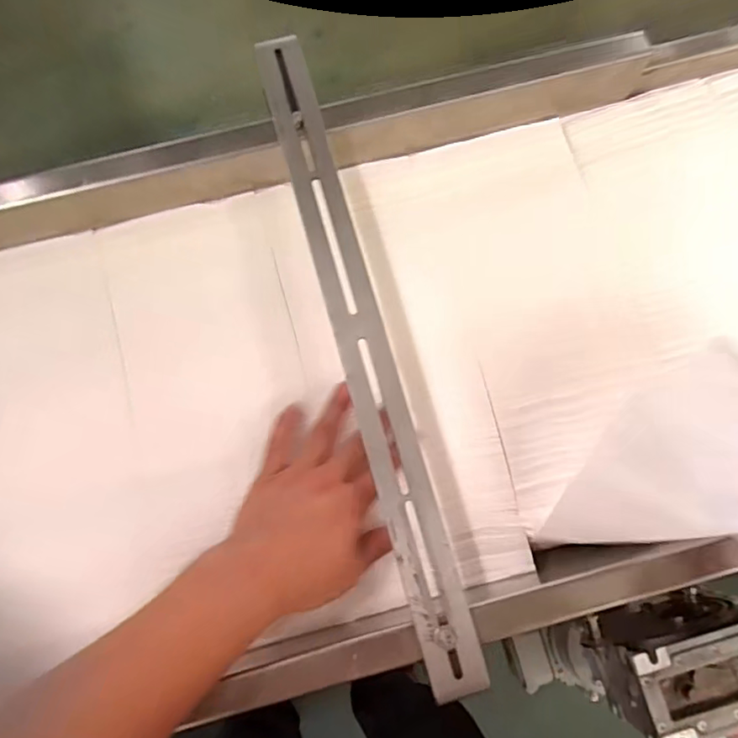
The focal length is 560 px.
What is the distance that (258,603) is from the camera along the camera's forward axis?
14.68 inches

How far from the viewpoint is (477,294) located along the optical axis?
1.734 ft

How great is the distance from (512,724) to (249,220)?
1533 mm

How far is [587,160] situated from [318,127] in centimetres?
26.9

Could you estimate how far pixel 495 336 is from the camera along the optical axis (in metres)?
0.517

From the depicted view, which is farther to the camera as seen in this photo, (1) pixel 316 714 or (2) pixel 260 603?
(1) pixel 316 714

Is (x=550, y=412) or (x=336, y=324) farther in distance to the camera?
(x=550, y=412)

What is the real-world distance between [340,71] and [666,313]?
169.5 cm

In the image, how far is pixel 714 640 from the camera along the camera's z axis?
1.718 feet

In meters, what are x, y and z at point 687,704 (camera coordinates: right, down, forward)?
(0.286, 0.302, 0.508)

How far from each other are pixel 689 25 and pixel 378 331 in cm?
169.3

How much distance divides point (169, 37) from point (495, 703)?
218.2 centimetres

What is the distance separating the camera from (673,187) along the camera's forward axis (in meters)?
0.559

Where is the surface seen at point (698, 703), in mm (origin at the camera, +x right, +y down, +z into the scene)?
(297, 301, 509)

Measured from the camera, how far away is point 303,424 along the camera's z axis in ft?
1.547

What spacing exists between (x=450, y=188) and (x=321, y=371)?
0.742 ft

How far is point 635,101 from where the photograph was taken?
1.903 feet

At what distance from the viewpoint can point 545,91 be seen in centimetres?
55.6

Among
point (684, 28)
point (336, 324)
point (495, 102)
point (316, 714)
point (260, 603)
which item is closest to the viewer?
point (260, 603)

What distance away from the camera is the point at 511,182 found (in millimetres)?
560

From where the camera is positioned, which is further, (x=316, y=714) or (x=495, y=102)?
(x=316, y=714)

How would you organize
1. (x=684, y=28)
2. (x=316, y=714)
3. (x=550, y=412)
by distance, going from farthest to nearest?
(x=684, y=28) → (x=316, y=714) → (x=550, y=412)

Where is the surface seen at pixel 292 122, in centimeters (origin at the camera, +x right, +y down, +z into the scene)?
(-6.6, -21.3, 48.7)
